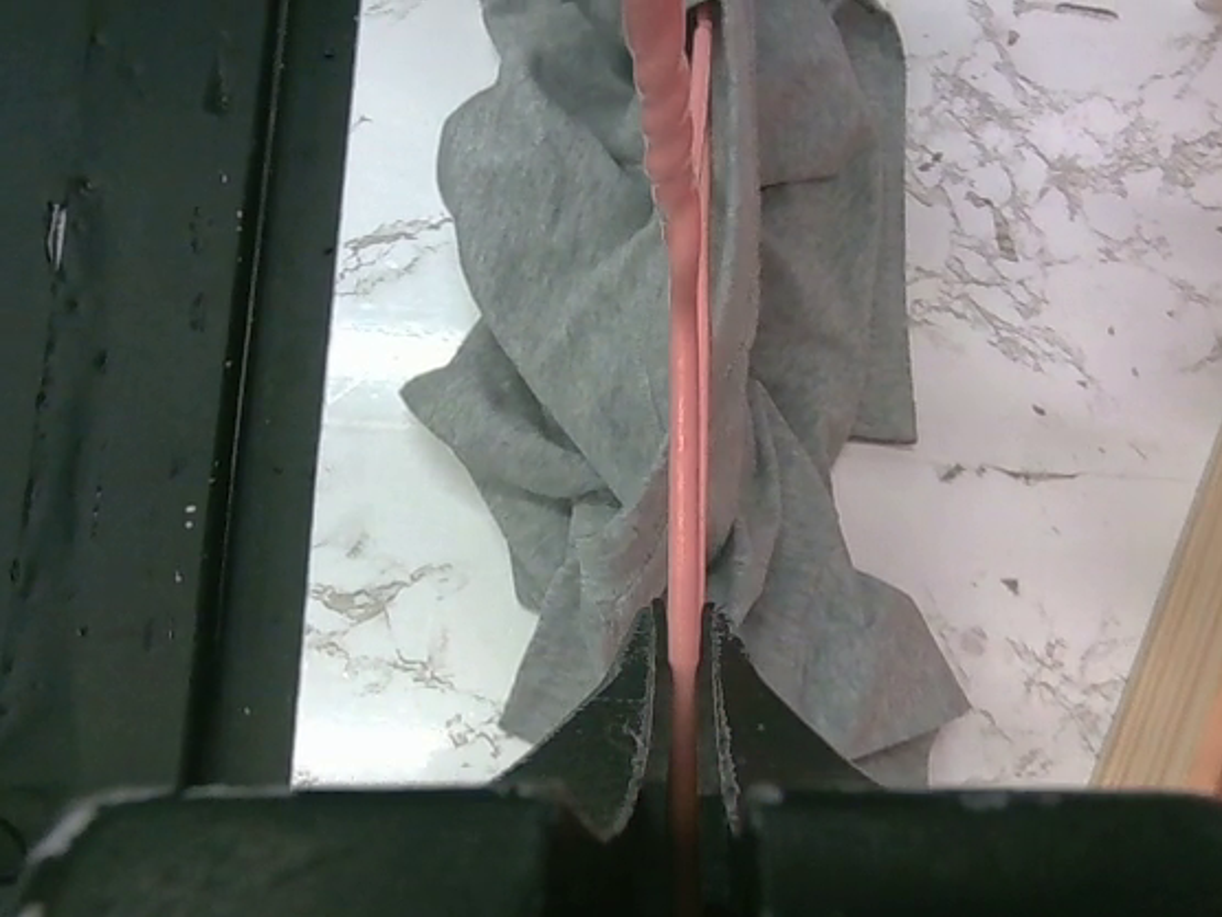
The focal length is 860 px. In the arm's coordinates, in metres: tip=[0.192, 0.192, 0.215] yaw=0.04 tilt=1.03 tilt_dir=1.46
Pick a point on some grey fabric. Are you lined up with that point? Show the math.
Grey fabric: pixel (550, 401)
Spot straight below the gripper: (577, 647)
Gap right in the image ~ -0.014 m
Gap up in the image ~ 0.087 m
Image right, in the arm's axes = (cos(yaw), sin(yaw)) = (cos(0.04), sin(0.04)) = (0.999, 0.040)
Image up, in the arm's axes = (-sin(yaw), cos(yaw)) = (-0.040, 0.999)
Move = gap right * image right + gap up * image up = -0.014 * (0.999, 0.040) + 0.087 * (-0.040, 0.999) = (-0.017, 0.086) m
Target = tip + move = (0.192, 0.192) + (-0.017, 0.086) = (0.175, 0.278) m
Distance to move = sqrt((-0.017)**2 + 0.086**2) = 0.088 m
Lined up (within 0.02 m)? 0.088 >= 0.02, so no
